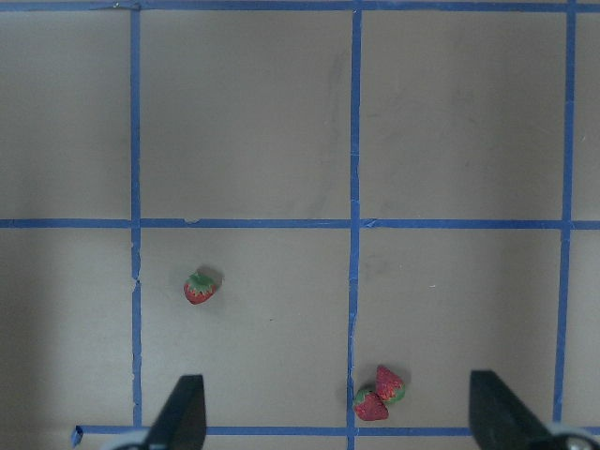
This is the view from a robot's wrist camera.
**What is the depth value of the strawberry located at <369, 408> (centimetres)?**
47.0

**Q: lateral offset of the strawberry located at <369, 408> from the end effector's fingertips. Report lengths in centimetres.**
right by 5.9

